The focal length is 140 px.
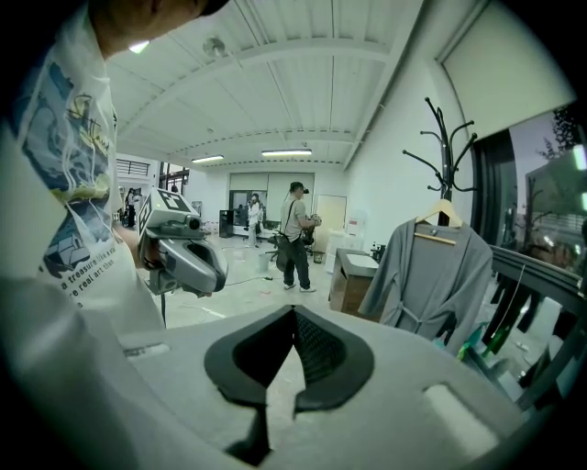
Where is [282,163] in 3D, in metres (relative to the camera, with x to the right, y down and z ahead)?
(-0.425, -2.330, 4.309)

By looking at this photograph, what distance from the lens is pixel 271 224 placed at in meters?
4.660

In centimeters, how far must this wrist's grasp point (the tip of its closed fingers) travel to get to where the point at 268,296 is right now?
195.6

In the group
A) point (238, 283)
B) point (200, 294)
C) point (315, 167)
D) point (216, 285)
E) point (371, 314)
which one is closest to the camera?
point (216, 285)

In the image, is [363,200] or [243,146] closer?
[363,200]

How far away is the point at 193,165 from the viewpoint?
3.946 metres

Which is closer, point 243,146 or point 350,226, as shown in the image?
point 350,226

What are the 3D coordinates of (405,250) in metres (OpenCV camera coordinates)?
(0.497, 0.073, 0.522)

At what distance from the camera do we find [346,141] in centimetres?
253.0

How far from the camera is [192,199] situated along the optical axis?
4685mm

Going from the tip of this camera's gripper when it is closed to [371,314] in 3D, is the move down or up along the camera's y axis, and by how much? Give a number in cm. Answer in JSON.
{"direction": "down", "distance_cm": 41.9}

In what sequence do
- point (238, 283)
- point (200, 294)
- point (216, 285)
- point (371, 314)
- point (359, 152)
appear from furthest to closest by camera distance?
point (359, 152) → point (238, 283) → point (371, 314) → point (200, 294) → point (216, 285)

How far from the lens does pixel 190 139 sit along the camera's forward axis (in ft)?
8.697

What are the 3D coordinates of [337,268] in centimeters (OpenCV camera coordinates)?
(49.3, 40.4, 155.2)

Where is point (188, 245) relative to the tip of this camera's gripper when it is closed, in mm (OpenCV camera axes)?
(-144, -36, 62)

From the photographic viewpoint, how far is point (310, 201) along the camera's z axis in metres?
4.426

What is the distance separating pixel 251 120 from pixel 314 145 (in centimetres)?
163.5

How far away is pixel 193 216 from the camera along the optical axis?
19.7cm

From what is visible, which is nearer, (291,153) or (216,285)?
(216,285)

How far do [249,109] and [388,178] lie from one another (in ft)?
8.107

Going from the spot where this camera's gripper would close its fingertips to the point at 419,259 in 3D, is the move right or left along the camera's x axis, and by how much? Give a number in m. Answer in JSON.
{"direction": "right", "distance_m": 0.525}

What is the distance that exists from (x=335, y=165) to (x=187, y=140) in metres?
4.407

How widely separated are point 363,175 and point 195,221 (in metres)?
2.959

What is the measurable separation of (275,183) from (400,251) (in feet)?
14.612

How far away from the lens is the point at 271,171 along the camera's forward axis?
172.19 inches

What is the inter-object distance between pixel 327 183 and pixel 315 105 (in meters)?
2.662

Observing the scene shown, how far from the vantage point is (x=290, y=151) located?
2.925 meters
